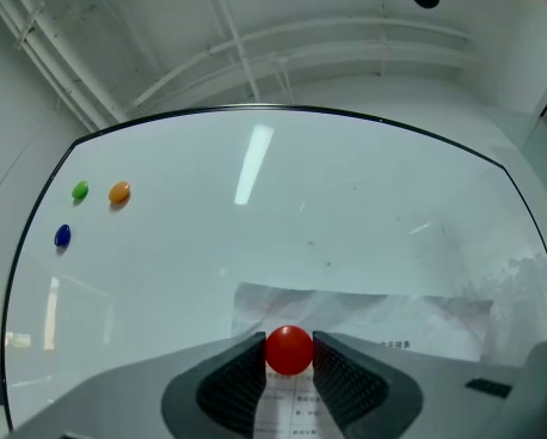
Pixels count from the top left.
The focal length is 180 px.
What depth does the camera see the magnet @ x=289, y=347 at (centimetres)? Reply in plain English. In camera coordinates, the magnet @ x=289, y=347 has a depth of 9.0 cm.
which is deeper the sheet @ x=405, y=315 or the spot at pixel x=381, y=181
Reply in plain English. Out of the sheet @ x=405, y=315 and the spot at pixel x=381, y=181, the one further from the camera is the spot at pixel x=381, y=181.
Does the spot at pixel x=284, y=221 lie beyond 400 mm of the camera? No
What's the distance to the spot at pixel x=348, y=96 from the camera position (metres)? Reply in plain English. Relative to the camera, the spot at pixel x=348, y=96 sits at a depth of 1.397 m.
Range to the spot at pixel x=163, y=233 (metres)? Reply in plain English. The spot at pixel x=163, y=233 lies at roughly 0.158 m from the camera.
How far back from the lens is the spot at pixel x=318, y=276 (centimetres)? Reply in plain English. From the viewpoint of this photo, the spot at pixel x=318, y=276 is 14.1 cm away.
